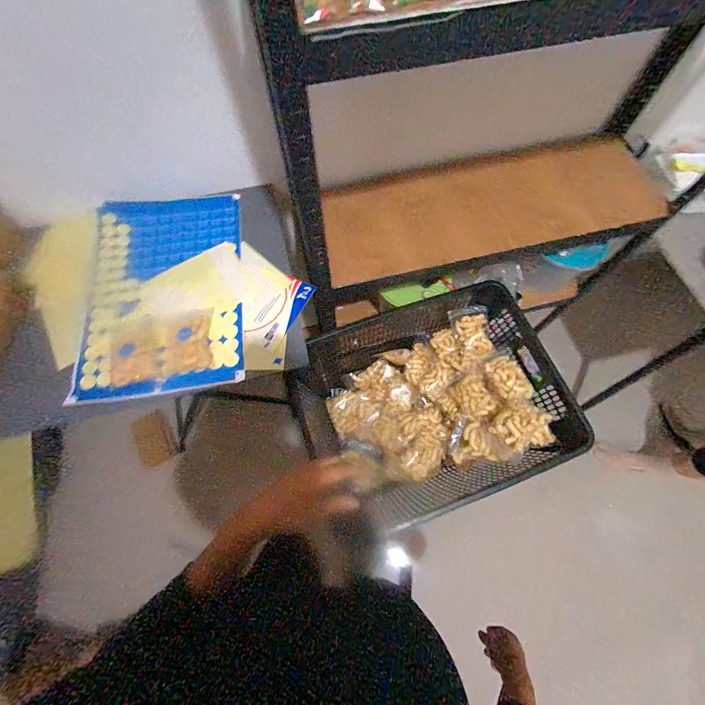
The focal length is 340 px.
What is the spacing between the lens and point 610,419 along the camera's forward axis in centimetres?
165.5

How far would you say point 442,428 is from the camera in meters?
0.870

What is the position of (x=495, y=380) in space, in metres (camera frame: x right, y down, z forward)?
(0.341, 0.068, 0.797)

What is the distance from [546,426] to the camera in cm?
72.8

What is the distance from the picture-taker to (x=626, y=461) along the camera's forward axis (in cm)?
149.7

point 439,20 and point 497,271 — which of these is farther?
point 497,271

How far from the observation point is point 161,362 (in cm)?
63.0

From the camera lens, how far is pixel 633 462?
148.2cm

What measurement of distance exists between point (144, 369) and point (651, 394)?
6.107 ft

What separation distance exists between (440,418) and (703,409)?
108.9 centimetres

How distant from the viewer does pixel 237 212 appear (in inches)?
31.53

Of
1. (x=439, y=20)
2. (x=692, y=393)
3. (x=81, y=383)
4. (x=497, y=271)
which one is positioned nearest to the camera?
(x=439, y=20)

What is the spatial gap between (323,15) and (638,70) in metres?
0.915

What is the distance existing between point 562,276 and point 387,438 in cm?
78.2

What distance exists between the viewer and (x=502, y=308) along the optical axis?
0.828 metres

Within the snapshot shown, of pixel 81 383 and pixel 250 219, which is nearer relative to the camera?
pixel 81 383

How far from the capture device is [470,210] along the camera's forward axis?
86.9cm

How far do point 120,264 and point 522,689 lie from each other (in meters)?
1.081

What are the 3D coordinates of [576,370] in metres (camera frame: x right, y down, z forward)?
(1.031, 0.084, 1.545)

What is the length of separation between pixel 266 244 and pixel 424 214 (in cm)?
40.7

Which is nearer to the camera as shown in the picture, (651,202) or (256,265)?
(256,265)

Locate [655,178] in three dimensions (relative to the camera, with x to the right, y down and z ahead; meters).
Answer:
(0.787, -0.451, 0.869)

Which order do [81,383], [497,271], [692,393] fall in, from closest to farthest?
[81,383] → [497,271] → [692,393]
